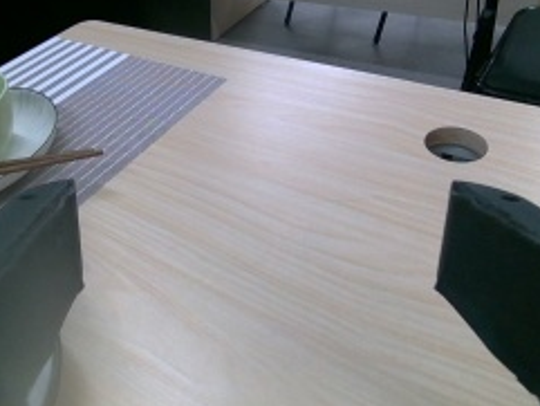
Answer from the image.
Q1. what is distance of pixel <171, 337> to the camera
Use cm.
A1. 30.8 cm

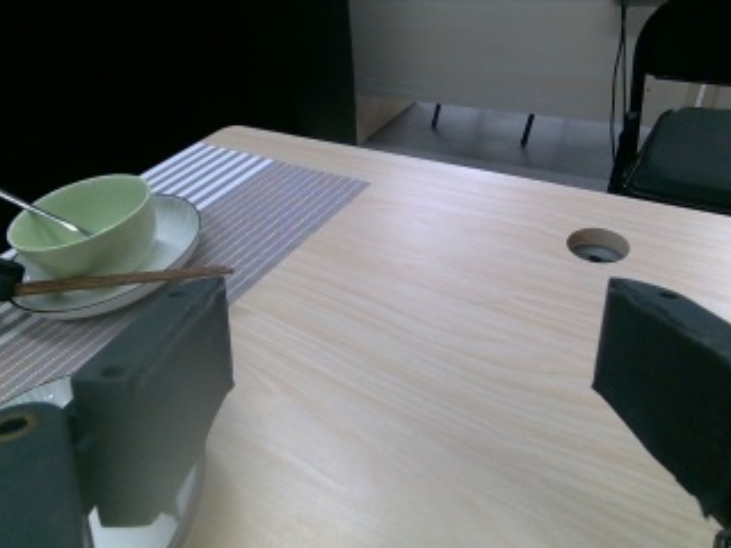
Q2. what is distance of pixel <318, 62> to the camera
Use cm.
A2. 151.0 cm

